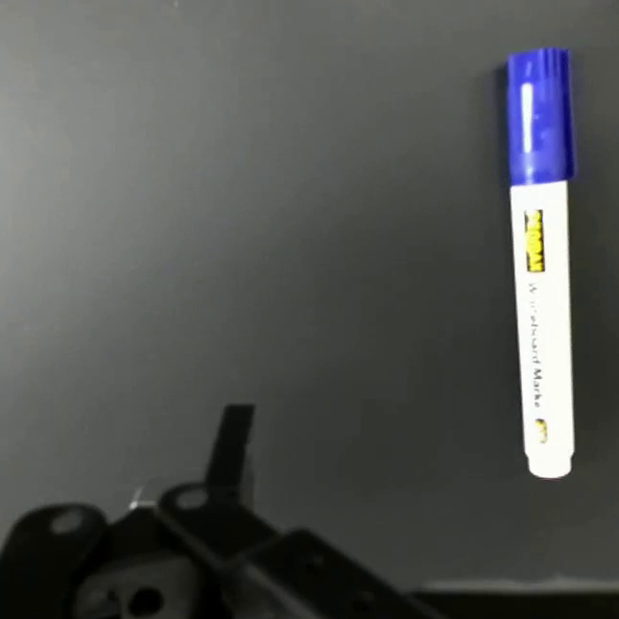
Operator: how wide is the marker, more than 30mm?
Robot: no
Operator: What's the span of the marker along its longest direction? Measure in millimeters.
Robot: approximately 130mm
Operator: The marker is how far from the camera? Measure in millimeters.
Robot: approximately 213mm
